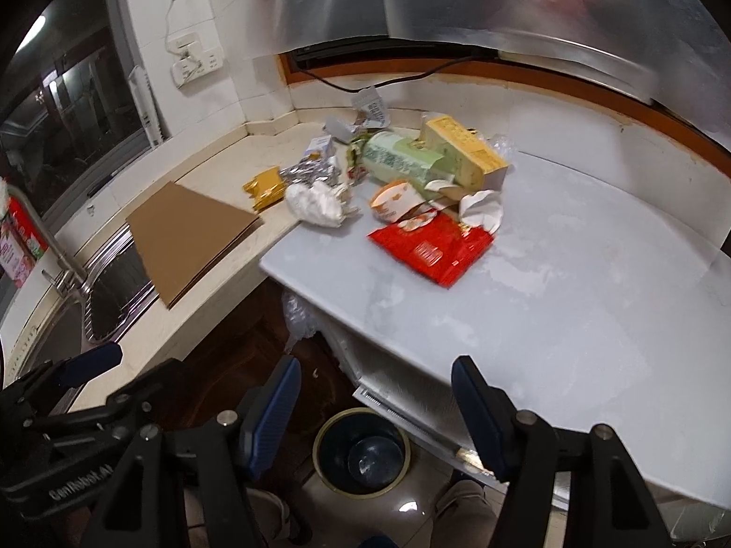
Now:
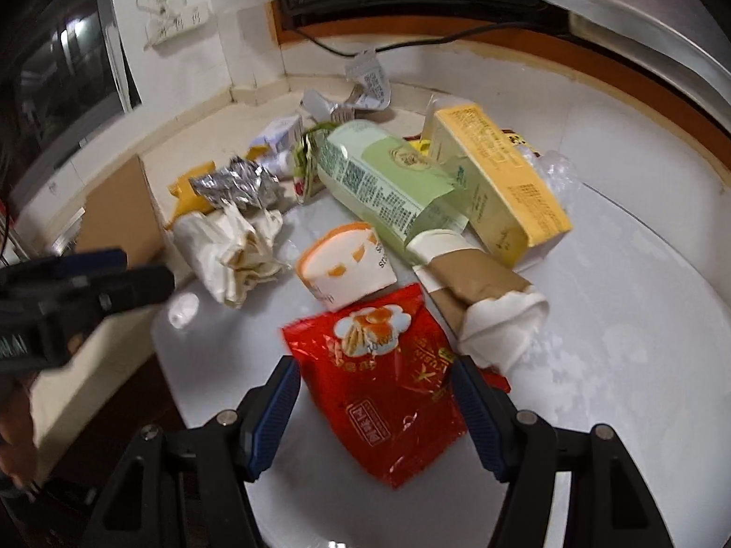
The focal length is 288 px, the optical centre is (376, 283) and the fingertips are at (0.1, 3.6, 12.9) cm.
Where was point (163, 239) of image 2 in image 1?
[253, 216]
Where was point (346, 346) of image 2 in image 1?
[407, 228]
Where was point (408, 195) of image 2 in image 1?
[423, 161]
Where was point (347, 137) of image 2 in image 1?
[381, 140]
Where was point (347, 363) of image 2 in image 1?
[409, 233]
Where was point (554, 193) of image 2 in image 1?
[500, 155]
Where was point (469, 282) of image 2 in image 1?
[459, 194]
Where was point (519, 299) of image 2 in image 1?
[483, 193]
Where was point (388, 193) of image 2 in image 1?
[412, 162]
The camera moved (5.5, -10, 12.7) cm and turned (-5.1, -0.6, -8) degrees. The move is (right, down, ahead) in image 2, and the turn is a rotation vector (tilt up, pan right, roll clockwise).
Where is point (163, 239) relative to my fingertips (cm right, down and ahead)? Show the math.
Match in image 1: (253, 216)
Lens distortion: too large to triangulate
Estimated depth ≈ 20.7 cm
Right of the camera ≈ -19.4 cm
Down from the camera ≈ -4.0 cm
From the fingertips = (right, down, depth) - fingertips = (-19.4, -4.0, 20.7) - (0.1, 3.6, 12.9) = (-19.5, -7.6, 7.8) cm
Between the fingers? no
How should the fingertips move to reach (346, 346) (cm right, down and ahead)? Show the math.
Match in image 1: (407, 228)
Lens distortion: small
With the camera's turn undone = (407, 228) rotated by (5.1, 0.6, 8) degrees = (420, 206)
Disparity in y = 206 - 346 = -140 px
Pixels from centre = 206 - 283 = -77 px
Depth = (focal length · move down - pixels from centre · move ahead) / disparity = (288 · (-10) - (-77) · 12.7) / (-140) = (-2880 - (-977.9)) / (-140) = -1902.1 / (-140) = 13.6 cm
Right of the camera = (x - centre x) · depth / focal length = (346 - 376) · 13.6 / 288 = -1.4 cm
Down from the camera = (y - centre y) · depth / focal length = (346 - 283) · 13.6 / 288 = 3.0 cm
From the fingertips = (right, down, depth) - fingertips = (-1.4, 3.0, 13.6) - (0.1, 3.6, 12.9) = (-1.5, -0.6, 0.7) cm
Between the fingers? maybe
